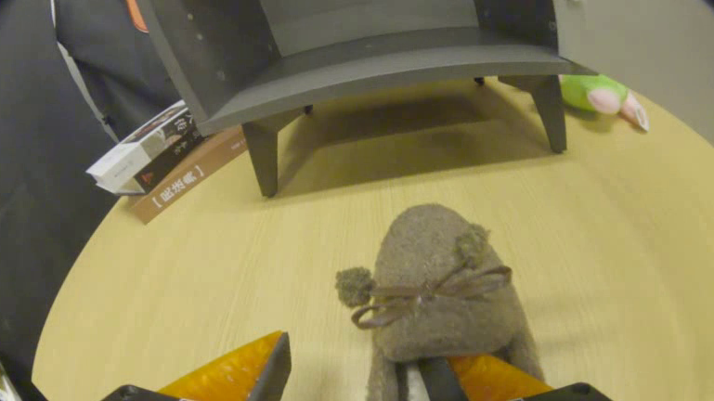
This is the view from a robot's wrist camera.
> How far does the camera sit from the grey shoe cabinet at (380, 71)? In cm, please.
22.6 cm.
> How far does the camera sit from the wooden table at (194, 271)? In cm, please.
27.9 cm.
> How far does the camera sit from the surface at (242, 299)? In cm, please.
23.1 cm.
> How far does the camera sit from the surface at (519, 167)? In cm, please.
30.0 cm.
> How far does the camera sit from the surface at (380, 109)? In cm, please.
49.8 cm.
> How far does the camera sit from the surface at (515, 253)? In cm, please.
20.5 cm.
